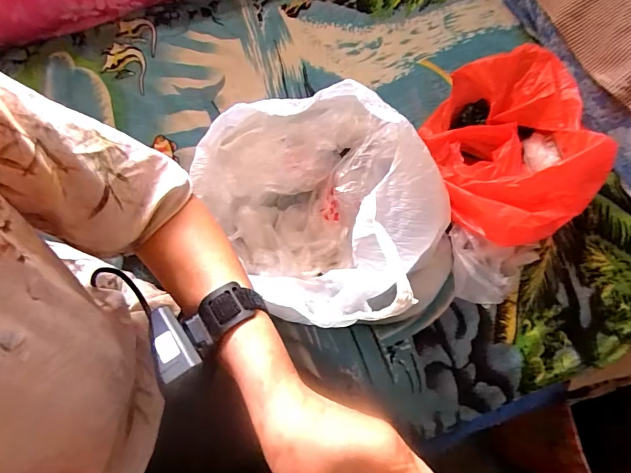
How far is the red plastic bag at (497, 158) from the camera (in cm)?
62.3
